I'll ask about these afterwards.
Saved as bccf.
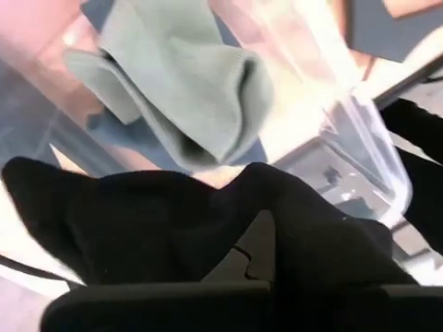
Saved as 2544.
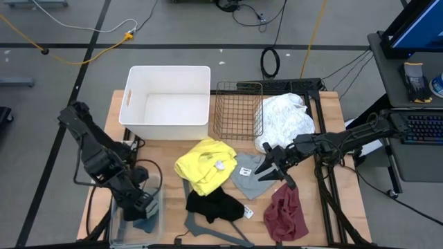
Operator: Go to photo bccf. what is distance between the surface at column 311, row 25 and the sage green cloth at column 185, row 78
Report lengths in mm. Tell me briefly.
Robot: Roughly 154 mm.
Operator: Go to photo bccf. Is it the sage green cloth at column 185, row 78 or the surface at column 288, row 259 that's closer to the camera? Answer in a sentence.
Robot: The surface at column 288, row 259 is closer to the camera.
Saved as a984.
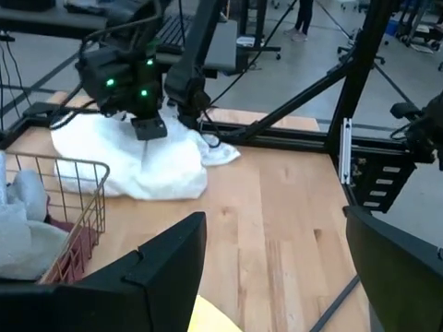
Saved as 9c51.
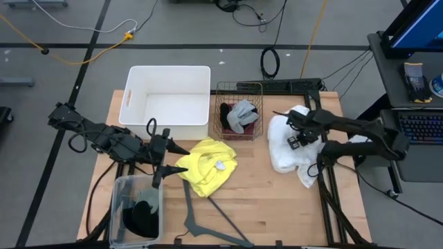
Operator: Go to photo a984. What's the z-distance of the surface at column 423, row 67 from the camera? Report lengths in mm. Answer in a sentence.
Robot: It's 4154 mm away.
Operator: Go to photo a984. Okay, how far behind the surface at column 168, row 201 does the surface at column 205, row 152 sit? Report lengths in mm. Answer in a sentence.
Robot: That's about 106 mm.
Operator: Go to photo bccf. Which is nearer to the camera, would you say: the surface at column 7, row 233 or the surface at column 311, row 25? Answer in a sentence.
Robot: It looks like the surface at column 311, row 25 is nearer.
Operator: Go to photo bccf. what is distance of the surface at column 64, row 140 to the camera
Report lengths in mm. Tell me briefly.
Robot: 290 mm.
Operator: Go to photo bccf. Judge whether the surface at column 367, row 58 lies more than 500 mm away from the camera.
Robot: no
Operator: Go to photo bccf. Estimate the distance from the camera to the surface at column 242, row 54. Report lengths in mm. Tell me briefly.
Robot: Depth: 183 mm.
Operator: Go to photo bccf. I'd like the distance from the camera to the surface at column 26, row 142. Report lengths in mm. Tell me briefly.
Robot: Around 285 mm.
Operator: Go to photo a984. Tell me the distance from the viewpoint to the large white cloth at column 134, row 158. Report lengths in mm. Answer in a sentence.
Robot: The depth is 562 mm.
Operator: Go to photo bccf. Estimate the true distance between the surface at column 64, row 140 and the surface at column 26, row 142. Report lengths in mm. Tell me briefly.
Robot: Close to 31 mm.
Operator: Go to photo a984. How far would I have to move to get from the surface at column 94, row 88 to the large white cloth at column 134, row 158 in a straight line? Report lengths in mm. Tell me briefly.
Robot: Around 136 mm, point to point.
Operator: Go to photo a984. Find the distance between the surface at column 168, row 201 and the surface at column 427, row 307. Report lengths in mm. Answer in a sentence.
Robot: The distance is about 532 mm.
